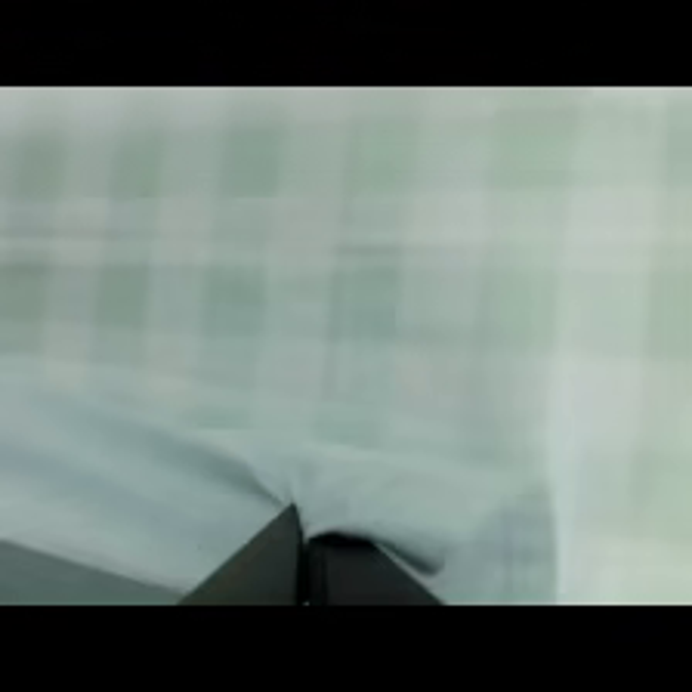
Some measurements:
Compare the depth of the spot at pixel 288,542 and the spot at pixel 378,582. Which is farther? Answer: spot at pixel 288,542
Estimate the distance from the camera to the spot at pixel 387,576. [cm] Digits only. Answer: 14
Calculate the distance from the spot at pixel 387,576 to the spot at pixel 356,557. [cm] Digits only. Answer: 1
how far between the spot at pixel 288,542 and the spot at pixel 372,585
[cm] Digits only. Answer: 3
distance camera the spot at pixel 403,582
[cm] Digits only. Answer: 14
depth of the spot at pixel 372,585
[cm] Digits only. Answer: 14
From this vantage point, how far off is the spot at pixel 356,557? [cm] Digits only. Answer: 15
